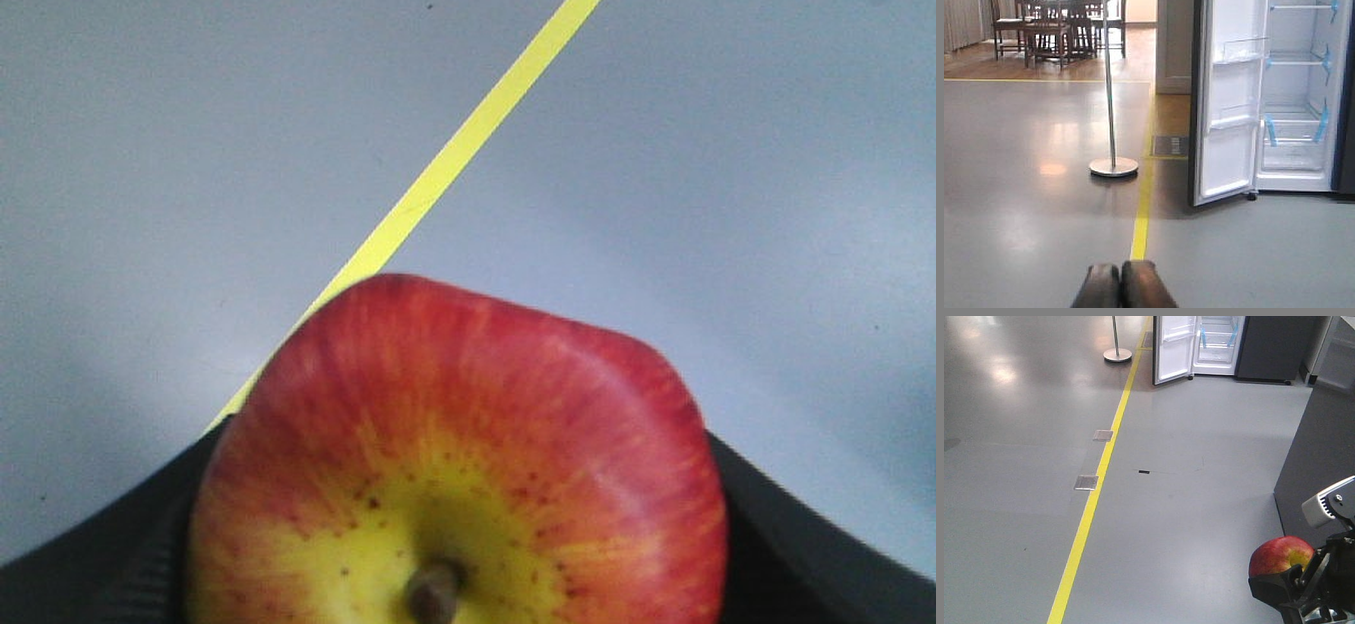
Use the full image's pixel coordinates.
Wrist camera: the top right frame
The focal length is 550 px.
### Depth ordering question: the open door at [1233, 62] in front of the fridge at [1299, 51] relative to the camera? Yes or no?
yes

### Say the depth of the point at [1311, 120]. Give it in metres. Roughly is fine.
About 2.90 m from the camera.

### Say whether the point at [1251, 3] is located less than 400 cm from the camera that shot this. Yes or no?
yes

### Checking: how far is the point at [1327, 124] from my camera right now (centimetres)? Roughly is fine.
268 cm or so.

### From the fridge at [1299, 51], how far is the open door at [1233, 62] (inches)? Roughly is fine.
The distance is about 33 in.

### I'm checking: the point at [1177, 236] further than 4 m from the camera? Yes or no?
no

